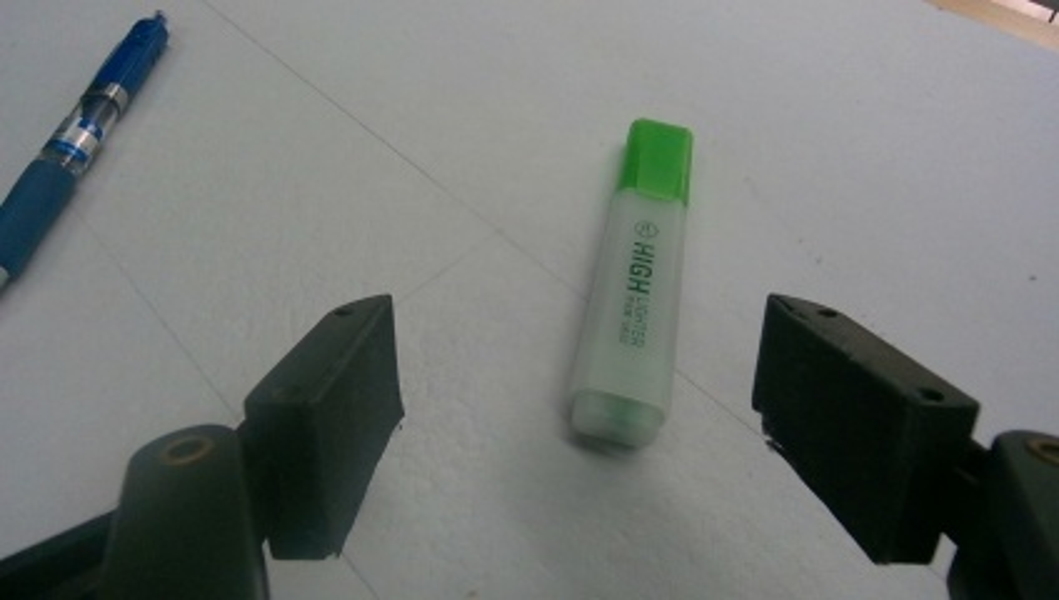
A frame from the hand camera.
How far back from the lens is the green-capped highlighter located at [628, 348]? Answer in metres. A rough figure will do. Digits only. 0.14
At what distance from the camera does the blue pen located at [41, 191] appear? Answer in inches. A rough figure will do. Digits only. 6
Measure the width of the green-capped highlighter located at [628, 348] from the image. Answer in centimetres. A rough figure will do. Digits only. 2
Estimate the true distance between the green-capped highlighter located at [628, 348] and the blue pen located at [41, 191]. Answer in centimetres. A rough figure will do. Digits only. 18
